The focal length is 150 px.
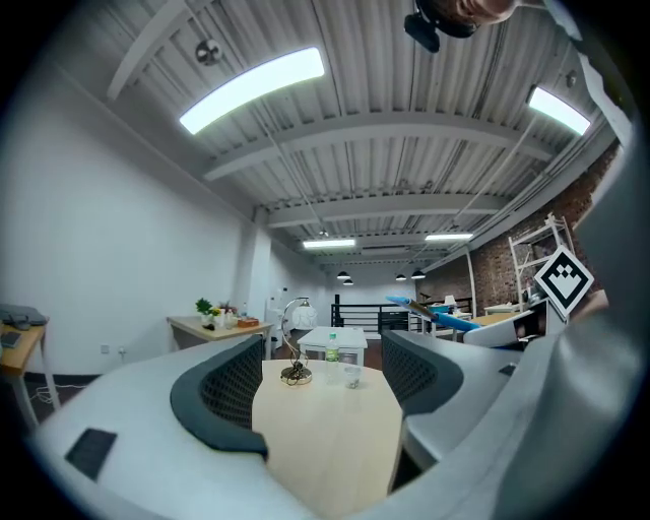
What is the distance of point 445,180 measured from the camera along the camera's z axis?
2.040 meters

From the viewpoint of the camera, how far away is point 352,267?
19.154 ft

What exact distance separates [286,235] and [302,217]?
166.8cm

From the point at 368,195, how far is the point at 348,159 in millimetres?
956

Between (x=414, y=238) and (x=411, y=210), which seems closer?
(x=411, y=210)

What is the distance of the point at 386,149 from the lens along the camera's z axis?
1.720 metres

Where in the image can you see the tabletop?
(329,428)

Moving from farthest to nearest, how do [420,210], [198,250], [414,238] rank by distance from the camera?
[414,238]
[420,210]
[198,250]

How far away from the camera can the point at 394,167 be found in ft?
6.535

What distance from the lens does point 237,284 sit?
264.9 cm

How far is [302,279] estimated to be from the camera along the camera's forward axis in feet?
19.447

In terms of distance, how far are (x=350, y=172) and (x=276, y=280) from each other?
3242 millimetres

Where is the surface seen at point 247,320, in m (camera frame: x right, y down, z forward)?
(-0.935, 0.776, 1.716)

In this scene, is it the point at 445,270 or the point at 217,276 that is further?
the point at 445,270

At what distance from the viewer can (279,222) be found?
123.28 inches

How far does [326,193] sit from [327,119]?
143.1 cm

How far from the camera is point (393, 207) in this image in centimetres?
257.1

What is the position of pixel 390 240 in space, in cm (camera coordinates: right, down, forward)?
(206.7, -54.9, 441.4)
